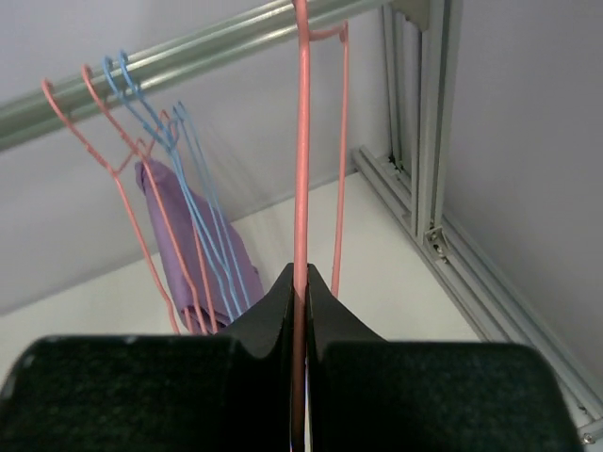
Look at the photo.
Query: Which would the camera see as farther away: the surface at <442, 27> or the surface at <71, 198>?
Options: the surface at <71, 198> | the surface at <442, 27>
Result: the surface at <71, 198>
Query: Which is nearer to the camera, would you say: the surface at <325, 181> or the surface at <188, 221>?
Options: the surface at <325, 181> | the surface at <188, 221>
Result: the surface at <188, 221>
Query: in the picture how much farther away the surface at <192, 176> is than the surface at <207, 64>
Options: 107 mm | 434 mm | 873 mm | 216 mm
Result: 434 mm
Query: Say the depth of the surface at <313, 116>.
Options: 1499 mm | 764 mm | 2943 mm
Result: 764 mm
